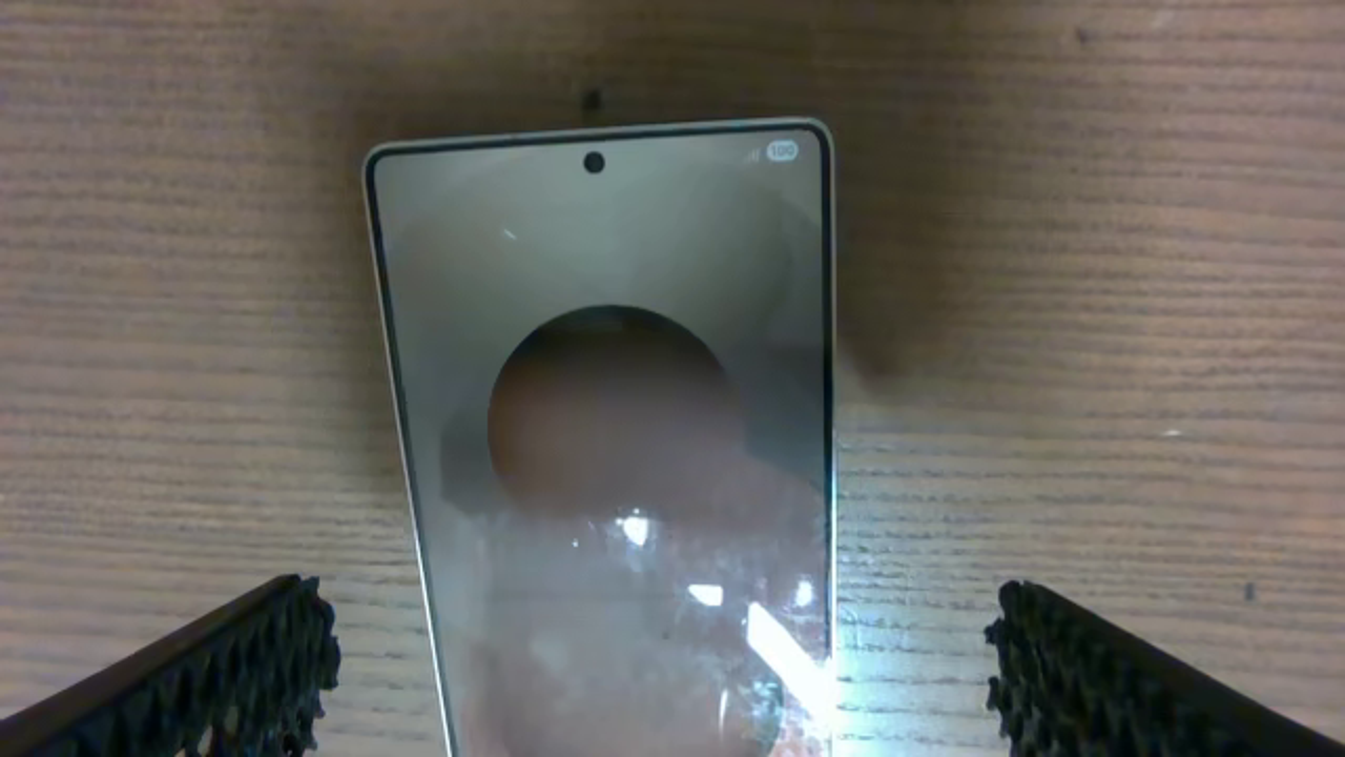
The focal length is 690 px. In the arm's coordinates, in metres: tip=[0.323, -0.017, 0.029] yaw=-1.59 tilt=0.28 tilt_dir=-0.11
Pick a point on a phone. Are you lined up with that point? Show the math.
Phone: at (612, 444)
Spot straight below the gripper: (668, 531)
Offset right in the picture ≈ -0.010 m
Offset up in the picture ≈ 0.017 m
Picture right, in the arm's axes = (cos(yaw), sin(yaw)) = (cos(-1.59), sin(-1.59)) = (-0.019, -1.000)
Picture up, in the arm's axes = (-sin(yaw), cos(yaw)) = (1.000, -0.019)
Move = offset right × picture right + offset up × picture up = -0.010 × (-0.019, -1.000) + 0.017 × (1.000, -0.019) = (0.017, 0.010) m
Goal = tip + move = (0.323, -0.017) + (0.017, 0.010) = (0.340, -0.007) m
Length of the move = √(0.017² + 0.010²) = 0.01972 m
Lined up (within 0.02 m)? 0.01972 < 0.02, so yes
